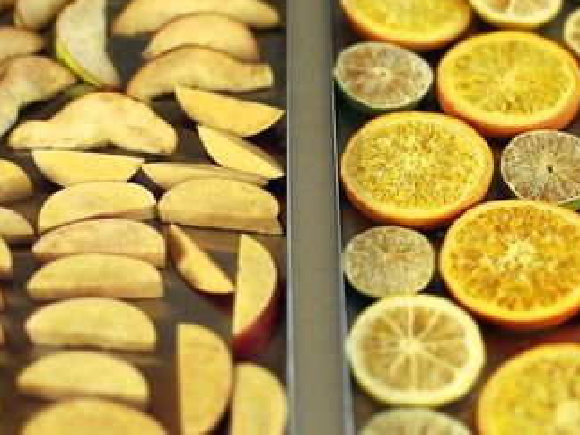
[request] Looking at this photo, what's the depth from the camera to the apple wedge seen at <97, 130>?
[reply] 31.1 inches
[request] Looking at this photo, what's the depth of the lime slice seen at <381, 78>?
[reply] 32.0 inches
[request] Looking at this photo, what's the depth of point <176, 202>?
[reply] 29.8 inches
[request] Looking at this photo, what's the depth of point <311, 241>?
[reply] 29.7 inches
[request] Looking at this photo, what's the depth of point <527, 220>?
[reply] 29.7 inches
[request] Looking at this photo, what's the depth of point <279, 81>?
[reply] 32.4 inches
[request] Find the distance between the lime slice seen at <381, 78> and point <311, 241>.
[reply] 3.9 inches
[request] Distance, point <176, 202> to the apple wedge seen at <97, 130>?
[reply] 2.4 inches
